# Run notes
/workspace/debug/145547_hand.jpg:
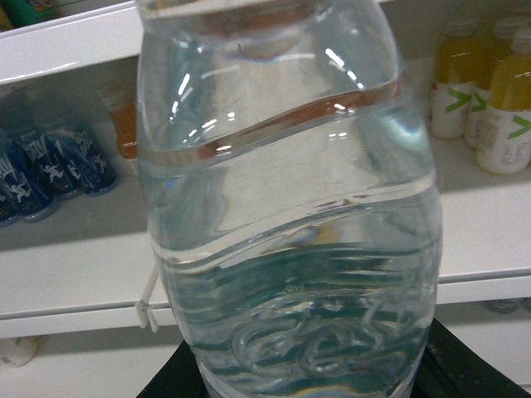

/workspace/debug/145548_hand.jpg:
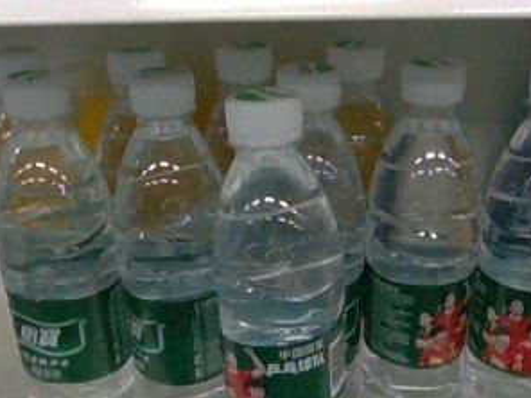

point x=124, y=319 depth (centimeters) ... 40.3
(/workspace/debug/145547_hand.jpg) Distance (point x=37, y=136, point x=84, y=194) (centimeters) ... 13.3
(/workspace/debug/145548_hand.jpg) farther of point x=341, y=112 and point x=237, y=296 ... point x=341, y=112
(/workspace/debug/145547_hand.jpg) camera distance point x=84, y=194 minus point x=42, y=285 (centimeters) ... 19.2
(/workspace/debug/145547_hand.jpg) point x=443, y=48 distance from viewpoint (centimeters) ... 48.7
